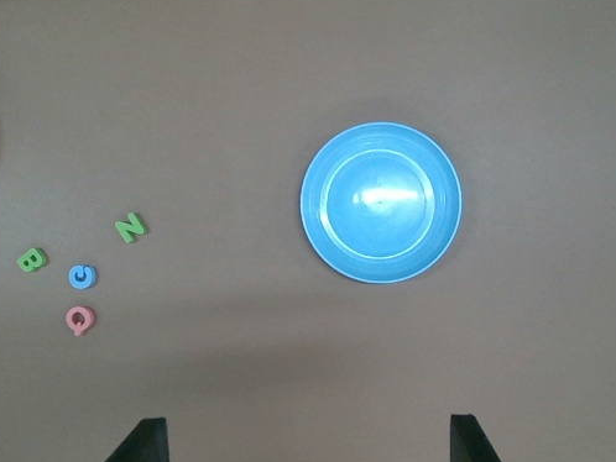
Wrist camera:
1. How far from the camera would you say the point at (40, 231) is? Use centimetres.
65.6 cm
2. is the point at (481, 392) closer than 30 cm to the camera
no
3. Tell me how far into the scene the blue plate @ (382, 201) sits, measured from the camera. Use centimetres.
60.1 cm
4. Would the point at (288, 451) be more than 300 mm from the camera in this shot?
yes
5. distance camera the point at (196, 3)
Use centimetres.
63.3 cm
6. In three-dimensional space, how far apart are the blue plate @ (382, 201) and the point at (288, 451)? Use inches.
13.8 in
